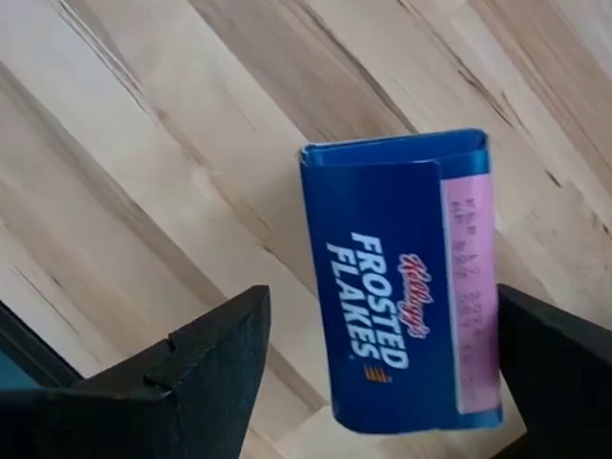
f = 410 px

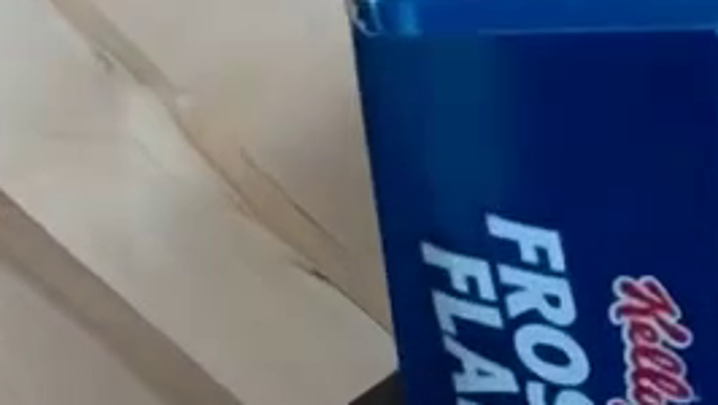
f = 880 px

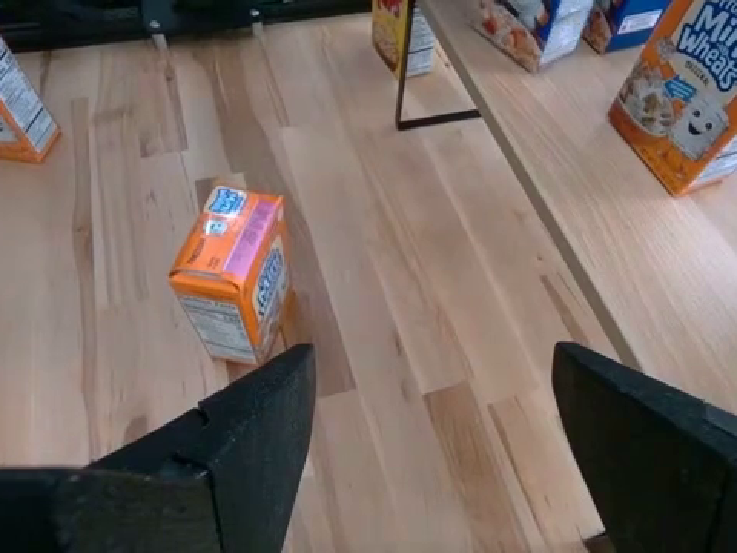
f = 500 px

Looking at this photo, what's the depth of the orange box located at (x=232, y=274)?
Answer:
272 mm
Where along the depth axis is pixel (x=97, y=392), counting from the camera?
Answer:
360 mm
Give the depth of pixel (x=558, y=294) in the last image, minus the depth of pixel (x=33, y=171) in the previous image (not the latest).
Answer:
207 mm
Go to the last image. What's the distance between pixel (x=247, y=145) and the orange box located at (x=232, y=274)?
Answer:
254 mm
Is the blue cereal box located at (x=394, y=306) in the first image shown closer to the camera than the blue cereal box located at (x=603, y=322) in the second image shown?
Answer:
No
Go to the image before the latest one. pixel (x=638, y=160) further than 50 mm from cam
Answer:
Yes
